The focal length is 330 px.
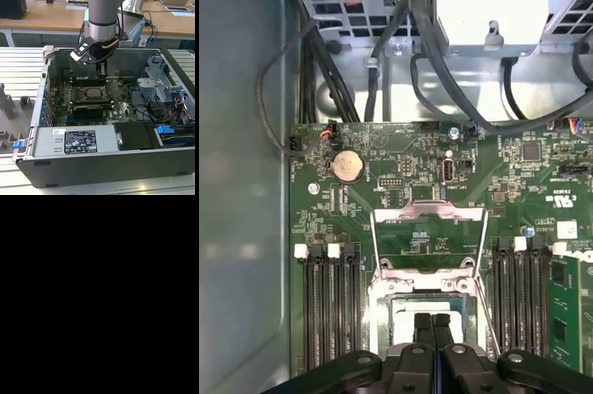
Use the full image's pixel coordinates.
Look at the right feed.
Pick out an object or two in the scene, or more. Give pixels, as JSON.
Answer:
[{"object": "cover", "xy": [429, 210]}]

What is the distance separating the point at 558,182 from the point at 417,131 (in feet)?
0.329

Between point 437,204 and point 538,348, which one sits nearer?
point 437,204

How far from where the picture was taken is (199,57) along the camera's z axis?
134 mm

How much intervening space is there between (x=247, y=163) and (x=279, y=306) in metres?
0.093

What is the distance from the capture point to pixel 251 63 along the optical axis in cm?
17.9

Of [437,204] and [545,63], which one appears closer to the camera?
[437,204]

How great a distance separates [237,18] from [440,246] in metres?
0.169

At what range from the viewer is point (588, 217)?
8.24 inches

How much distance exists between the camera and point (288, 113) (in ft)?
0.737

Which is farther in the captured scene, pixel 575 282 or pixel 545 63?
pixel 545 63

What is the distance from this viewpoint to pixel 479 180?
0.215 meters

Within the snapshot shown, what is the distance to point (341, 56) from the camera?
9.57 inches

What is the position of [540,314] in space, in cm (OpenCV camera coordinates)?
(9.4, 7.6, 20.5)

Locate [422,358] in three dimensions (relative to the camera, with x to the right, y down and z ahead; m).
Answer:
(0.008, 0.052, 0.103)

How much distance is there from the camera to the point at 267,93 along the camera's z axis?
7.74 inches

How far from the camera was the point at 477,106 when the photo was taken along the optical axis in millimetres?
231

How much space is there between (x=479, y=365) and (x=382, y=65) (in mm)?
206
